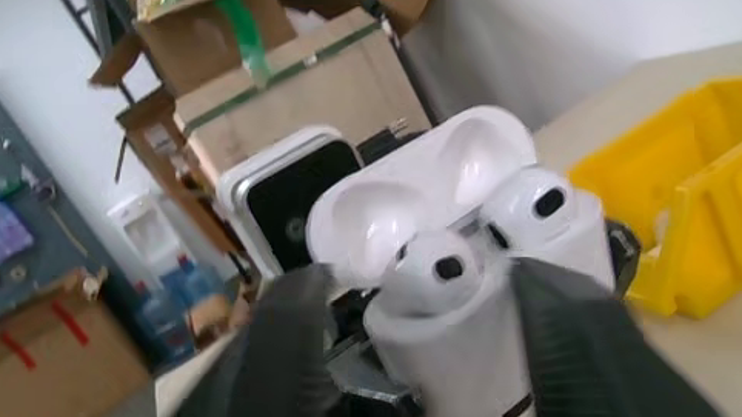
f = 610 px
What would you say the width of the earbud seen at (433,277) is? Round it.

Measured across, the earbud seen at (433,277) comes to 2 centimetres.

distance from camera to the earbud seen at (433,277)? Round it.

The scene depth at the earbud seen at (433,277) is 11 centimetres.

